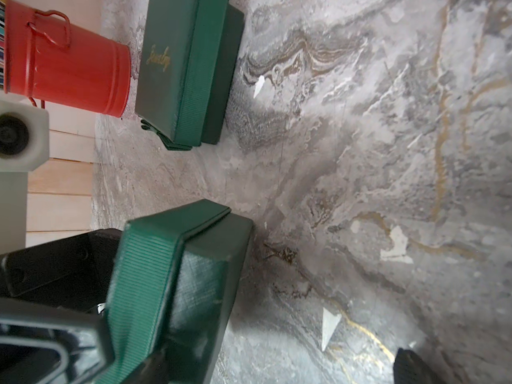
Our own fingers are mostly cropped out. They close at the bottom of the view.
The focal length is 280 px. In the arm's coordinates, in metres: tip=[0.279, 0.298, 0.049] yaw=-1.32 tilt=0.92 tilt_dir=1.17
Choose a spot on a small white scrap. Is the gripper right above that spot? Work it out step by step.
Small white scrap: pixel (396, 253)
Going straight down, the gripper lands at: (348, 335)
Offset right in the image ≈ 0.023 m
Offset up in the image ≈ 0.036 m
Image right, in the arm's axes = (cos(yaw), sin(yaw)) = (cos(-1.32), sin(-1.32)) = (0.248, -0.969)
Image up, in the arm's axes = (-sin(yaw), cos(yaw)) = (0.969, 0.248)
Move = offset right × image right + offset up × image up = 0.023 × (0.248, -0.969) + 0.036 × (0.969, 0.248) = (0.041, -0.013) m
Target = tip + move = (0.279, 0.298) + (0.041, -0.013) = (0.320, 0.285) m
Distance to move = √(0.041² + (-0.013)²) = 0.043 m
Lined up (within 0.02 m)? 0.043 ≥ 0.02, so no
